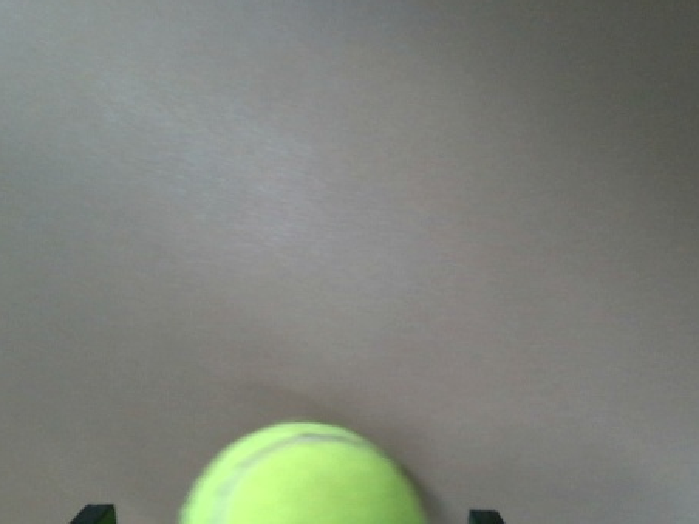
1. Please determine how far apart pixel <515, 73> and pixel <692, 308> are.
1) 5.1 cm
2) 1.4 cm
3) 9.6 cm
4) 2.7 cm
3
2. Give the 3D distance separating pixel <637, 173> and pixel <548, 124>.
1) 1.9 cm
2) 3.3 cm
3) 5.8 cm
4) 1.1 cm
2
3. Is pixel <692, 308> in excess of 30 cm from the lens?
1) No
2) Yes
1
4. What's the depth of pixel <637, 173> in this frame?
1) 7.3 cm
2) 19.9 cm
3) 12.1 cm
2
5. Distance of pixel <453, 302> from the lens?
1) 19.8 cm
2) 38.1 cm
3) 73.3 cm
1
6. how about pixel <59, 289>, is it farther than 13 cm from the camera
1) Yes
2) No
1
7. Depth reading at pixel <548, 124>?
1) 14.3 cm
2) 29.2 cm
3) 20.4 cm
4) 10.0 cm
3
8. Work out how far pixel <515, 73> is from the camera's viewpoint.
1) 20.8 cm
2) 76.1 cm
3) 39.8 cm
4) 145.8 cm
1
